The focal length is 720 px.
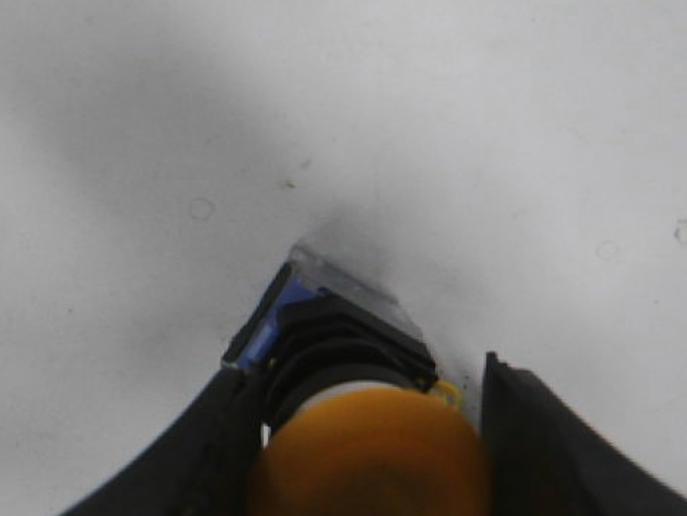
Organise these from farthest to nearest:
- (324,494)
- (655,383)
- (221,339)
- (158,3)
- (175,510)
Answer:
1. (655,383)
2. (221,339)
3. (158,3)
4. (324,494)
5. (175,510)

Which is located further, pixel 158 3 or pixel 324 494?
pixel 158 3

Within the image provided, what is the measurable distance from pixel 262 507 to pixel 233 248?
77mm

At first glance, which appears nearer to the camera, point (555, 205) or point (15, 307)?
point (15, 307)

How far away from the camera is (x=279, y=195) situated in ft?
0.550

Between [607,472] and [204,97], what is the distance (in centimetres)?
11.4

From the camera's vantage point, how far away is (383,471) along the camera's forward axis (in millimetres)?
101

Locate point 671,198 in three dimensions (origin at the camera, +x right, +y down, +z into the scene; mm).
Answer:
(88, -16, 190)

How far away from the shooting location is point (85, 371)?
0.169m

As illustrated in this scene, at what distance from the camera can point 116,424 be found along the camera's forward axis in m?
0.174

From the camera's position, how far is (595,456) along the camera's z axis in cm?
8.9

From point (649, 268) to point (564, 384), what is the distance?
0.039 meters

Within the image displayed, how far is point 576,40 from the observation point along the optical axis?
0.173m

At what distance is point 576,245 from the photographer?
0.616 feet

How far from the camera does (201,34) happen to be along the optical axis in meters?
0.155

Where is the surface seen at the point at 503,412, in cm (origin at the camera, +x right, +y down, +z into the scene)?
(2.6, 2.5, 11.4)

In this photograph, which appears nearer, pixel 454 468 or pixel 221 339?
pixel 454 468

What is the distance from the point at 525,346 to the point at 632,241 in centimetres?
4.0

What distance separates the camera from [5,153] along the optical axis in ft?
0.503

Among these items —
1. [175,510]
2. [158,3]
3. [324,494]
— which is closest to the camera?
[175,510]

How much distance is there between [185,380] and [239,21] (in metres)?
0.084

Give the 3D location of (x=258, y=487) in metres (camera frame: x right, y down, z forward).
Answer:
(-0.012, 0.033, 0.104)
